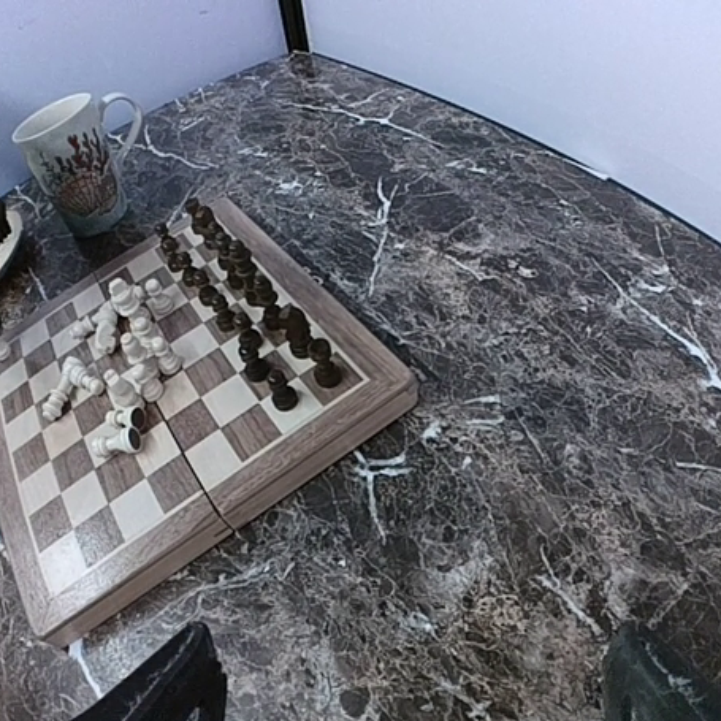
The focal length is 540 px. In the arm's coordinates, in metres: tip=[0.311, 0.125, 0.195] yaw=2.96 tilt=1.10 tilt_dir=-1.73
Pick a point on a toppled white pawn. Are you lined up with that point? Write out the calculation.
Toppled white pawn: pixel (125, 442)
Where the gripper would land if lowered straight down: (428, 708)
Offset right in the image ≈ -0.184 m
Offset up in the image ≈ 0.138 m
Image right, in the arm's axes = (cos(yaw), sin(yaw)) = (cos(2.96), sin(2.96)) = (-0.984, 0.181)
Image up, in the arm's axes = (-sin(yaw), cos(yaw)) = (-0.181, -0.984)
Move = offset right × image right + offset up × image up = -0.184 × (-0.984, 0.181) + 0.138 × (-0.181, -0.984) = (0.156, -0.169) m
New position = tip + move = (0.311, 0.125) + (0.156, -0.169) = (0.467, -0.044) m
Distance to move = √(0.156² + (-0.169)²) = 0.230 m
Lined up (within 0.02 m)? 0.230 ≥ 0.02, so no
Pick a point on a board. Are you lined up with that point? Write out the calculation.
Board: pixel (97, 530)
Where the gripper would land if lowered straight down: (428, 708)
Offset right in the image ≈ -0.197 m
Offset up in the image ≈ 0.084 m
Image right, in the arm's axes = (cos(yaw), sin(yaw)) = (cos(2.96), sin(2.96)) = (-0.984, 0.181)
Image up, in the arm's axes = (-sin(yaw), cos(yaw)) = (-0.181, -0.984)
Move = offset right × image right + offset up × image up = -0.197 × (-0.984, 0.181) + 0.084 × (-0.181, -0.984) = (0.179, -0.118) m
New position = tip + move = (0.311, 0.125) + (0.179, -0.118) = (0.490, 0.007) m
Distance to move = √(0.179² + (-0.118)²) = 0.214 m
Lined up (within 0.02 m)? 0.214 ≥ 0.02, so no
